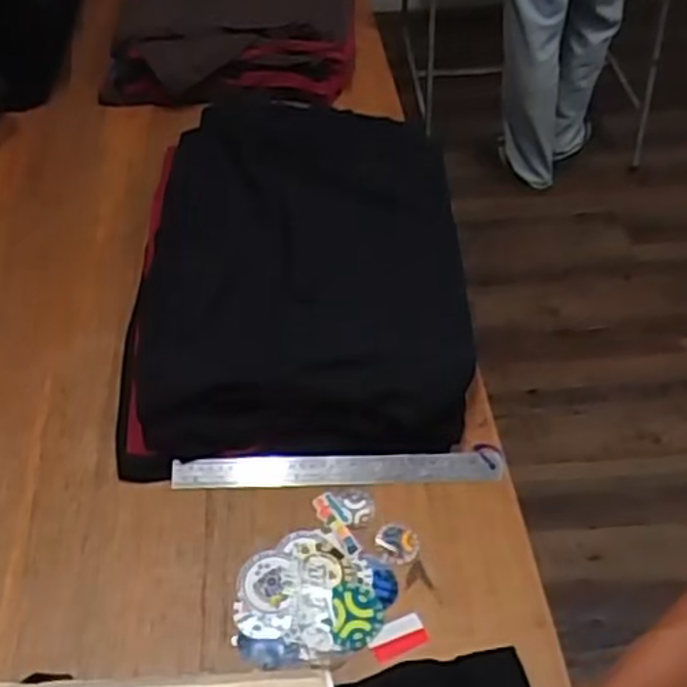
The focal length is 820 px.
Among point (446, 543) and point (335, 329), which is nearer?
point (446, 543)

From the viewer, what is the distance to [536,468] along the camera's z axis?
1.744 metres

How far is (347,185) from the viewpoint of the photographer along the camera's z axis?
1.042 meters

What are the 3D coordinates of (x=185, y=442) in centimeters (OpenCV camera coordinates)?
(-15.8, 9.8, 81.9)

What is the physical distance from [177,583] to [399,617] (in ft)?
0.664

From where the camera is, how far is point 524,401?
6.033 feet

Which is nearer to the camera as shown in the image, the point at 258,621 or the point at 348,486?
the point at 258,621

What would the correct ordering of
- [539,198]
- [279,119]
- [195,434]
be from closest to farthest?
[195,434]
[279,119]
[539,198]

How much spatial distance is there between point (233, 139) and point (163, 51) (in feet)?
0.763

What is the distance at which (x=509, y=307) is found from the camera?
6.552 ft

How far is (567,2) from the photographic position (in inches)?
78.52

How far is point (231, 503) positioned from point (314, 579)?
0.111 m

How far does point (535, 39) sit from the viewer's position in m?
2.043

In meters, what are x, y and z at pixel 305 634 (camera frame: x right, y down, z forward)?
(-0.034, 0.253, 0.730)

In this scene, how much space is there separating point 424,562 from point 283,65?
2.500ft

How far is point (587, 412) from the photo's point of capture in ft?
6.078

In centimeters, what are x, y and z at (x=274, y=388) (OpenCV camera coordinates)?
(-6.7, 4.4, 80.2)

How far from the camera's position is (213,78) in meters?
1.195

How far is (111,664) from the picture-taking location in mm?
704

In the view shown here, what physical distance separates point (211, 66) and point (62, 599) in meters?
0.786

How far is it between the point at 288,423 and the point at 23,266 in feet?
1.472

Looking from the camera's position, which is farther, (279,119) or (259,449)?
(279,119)

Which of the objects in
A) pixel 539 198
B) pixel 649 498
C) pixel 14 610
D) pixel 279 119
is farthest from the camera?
pixel 539 198
